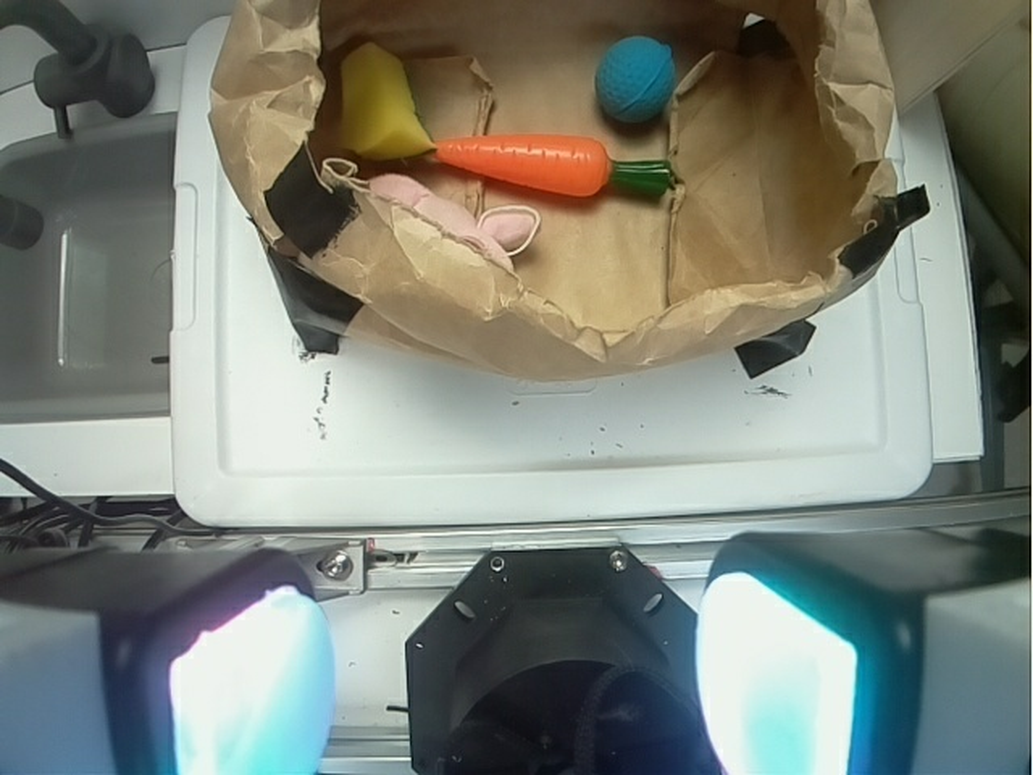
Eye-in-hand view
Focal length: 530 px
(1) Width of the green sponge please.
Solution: Around 3.7 cm
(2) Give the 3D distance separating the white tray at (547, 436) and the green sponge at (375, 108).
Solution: Around 18.3 cm
